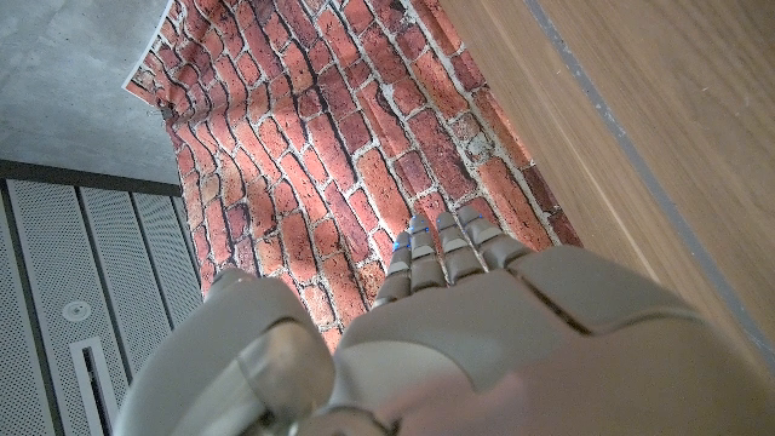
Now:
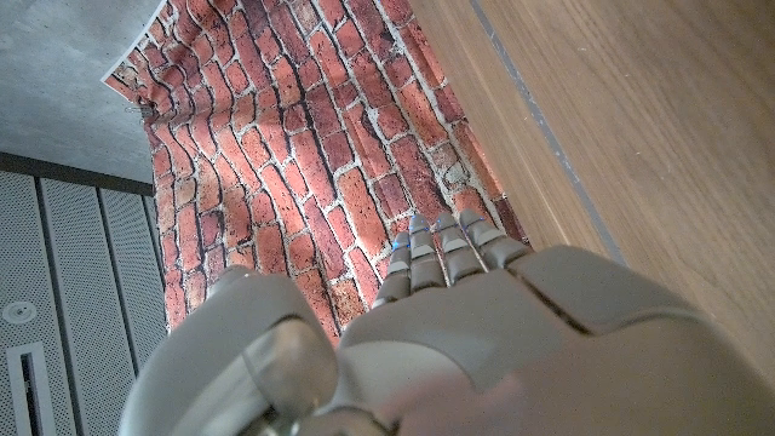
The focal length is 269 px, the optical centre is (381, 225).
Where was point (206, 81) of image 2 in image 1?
[219, 76]
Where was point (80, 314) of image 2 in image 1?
[128, 310]
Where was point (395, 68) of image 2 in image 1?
[407, 39]
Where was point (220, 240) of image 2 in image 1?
[248, 232]
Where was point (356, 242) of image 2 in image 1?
[380, 224]
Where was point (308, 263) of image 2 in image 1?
[333, 248]
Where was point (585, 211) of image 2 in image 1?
[632, 167]
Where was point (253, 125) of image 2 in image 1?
[269, 115]
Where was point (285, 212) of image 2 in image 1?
[306, 200]
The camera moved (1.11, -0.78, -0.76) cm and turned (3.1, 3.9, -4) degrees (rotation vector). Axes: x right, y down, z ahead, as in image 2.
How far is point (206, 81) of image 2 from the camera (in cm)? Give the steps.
Match in image 1: (219, 76)
Lens distortion: small, but non-square pixels can throw off triangulation
Estimated depth: about 86.9 cm
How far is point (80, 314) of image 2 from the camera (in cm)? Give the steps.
Match in image 1: (128, 310)
Lens distortion: small
Without the rotation = (128, 310) rotated by (-3.1, -3.9, 4) degrees = (79, 313)
Shift in x = 79 - 80 = -1 px, too small to triangulate
Estimated depth: about 105.9 cm
